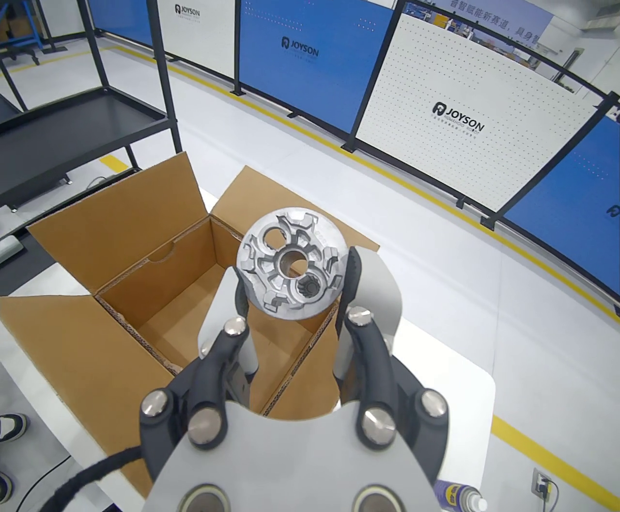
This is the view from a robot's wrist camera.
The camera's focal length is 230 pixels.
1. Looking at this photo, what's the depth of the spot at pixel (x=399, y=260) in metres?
1.57 m.
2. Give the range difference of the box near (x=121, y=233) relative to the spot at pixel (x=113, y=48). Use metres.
-2.40 m.
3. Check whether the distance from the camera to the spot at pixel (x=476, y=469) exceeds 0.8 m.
No.
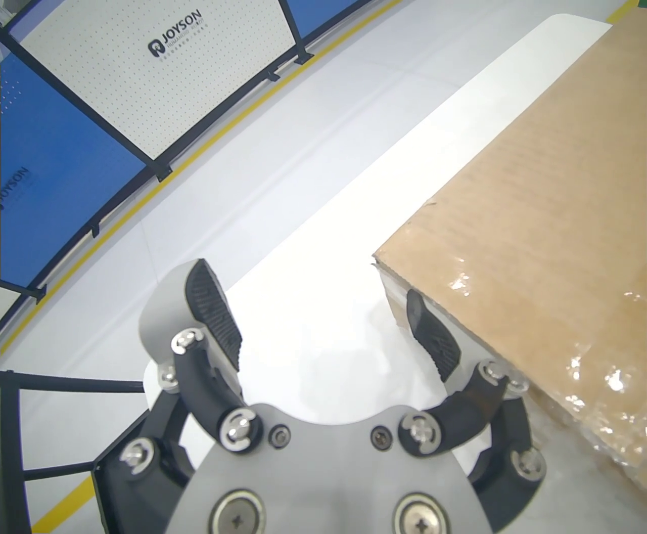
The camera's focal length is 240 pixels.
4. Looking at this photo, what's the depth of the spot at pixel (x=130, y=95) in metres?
1.47 m.
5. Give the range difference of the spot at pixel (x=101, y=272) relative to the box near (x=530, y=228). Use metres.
1.54 m.
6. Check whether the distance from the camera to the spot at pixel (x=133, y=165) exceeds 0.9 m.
Yes.
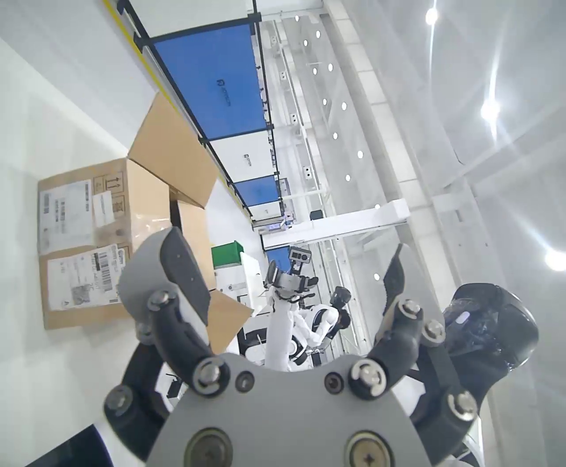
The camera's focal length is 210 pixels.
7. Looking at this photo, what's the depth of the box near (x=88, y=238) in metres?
0.30 m.
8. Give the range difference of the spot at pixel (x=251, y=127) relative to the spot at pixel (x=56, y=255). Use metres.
2.81 m.
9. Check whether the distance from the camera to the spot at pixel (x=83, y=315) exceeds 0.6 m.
No.
